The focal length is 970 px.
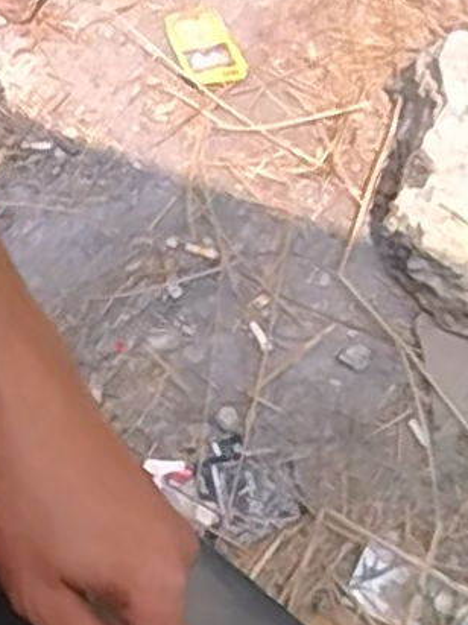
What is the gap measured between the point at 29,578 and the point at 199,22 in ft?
2.610

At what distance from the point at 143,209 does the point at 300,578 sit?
0.372m

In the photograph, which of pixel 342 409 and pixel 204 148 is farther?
pixel 204 148

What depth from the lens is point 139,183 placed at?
0.954m

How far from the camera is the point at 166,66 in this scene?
1011mm

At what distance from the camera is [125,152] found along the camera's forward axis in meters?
0.974

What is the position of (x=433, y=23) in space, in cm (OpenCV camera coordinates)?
(22.4, -32.5, 109.2)

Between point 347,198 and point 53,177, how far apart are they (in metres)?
0.299

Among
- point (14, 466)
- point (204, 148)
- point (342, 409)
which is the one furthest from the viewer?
point (204, 148)

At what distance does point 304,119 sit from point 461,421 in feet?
1.146

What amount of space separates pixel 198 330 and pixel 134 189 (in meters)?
0.157

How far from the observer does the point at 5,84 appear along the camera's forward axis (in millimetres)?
976

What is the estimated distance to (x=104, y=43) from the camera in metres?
1.018

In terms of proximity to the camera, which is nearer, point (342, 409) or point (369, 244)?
point (342, 409)

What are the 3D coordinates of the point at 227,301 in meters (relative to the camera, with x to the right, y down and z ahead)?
(-0.007, -0.011, 0.928)

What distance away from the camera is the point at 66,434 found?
374 millimetres

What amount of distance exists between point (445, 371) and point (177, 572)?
1.990 feet

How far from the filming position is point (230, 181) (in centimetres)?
98.0

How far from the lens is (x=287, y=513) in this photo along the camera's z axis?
845 millimetres

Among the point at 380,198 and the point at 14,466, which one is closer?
the point at 14,466

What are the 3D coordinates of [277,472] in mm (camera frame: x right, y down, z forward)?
(37, 138, 858)

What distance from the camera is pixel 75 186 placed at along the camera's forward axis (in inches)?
37.02

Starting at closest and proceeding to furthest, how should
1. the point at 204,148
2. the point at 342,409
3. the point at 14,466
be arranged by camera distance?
the point at 14,466 < the point at 342,409 < the point at 204,148
